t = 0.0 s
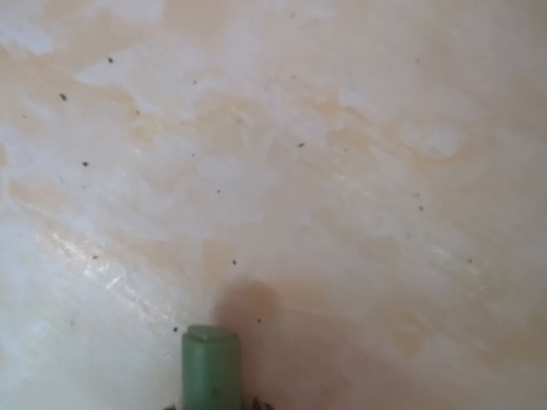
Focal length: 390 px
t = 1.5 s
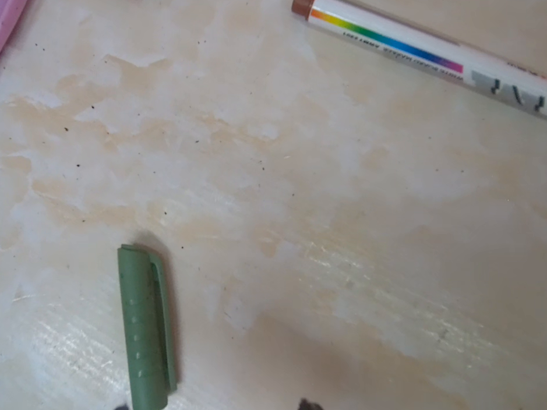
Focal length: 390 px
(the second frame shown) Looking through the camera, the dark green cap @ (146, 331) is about 5.5 inches away.
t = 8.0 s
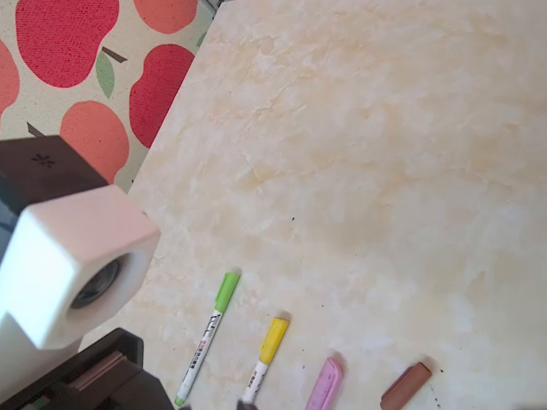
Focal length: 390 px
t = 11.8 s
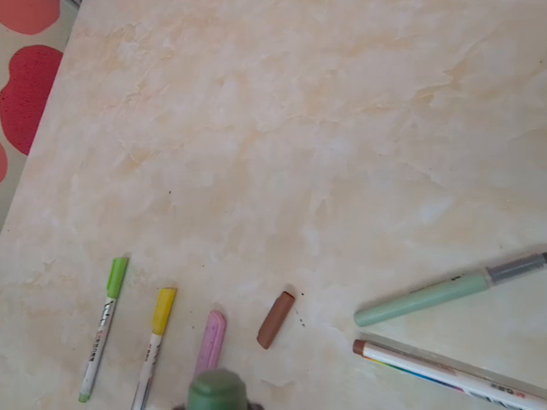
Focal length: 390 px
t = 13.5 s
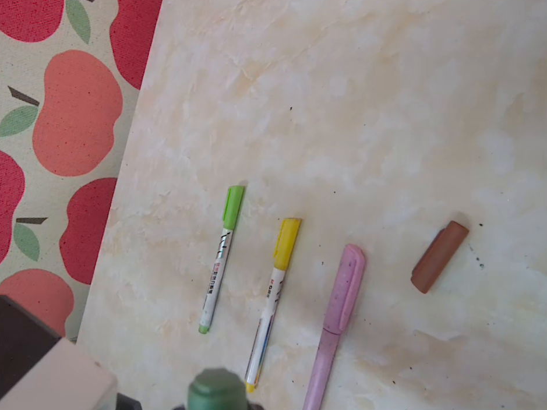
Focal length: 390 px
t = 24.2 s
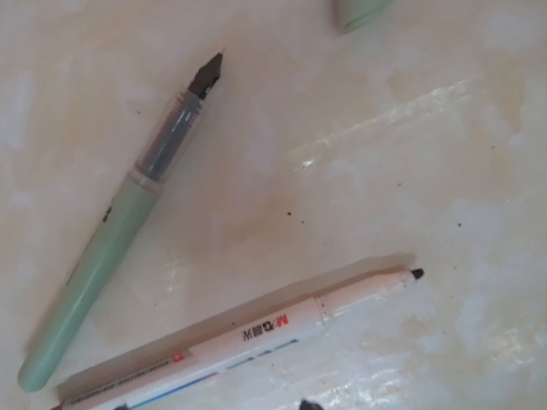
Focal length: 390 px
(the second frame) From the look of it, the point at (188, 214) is 6.0 inches from the camera.
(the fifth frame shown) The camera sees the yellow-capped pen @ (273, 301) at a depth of 12.8 inches.
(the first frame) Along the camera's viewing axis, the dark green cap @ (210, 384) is 3.3 inches out.
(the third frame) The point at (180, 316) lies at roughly 17.8 inches from the camera.
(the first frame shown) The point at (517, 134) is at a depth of 3.4 inches.
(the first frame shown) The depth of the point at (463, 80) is 3.4 inches.
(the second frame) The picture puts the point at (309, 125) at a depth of 6.0 inches.
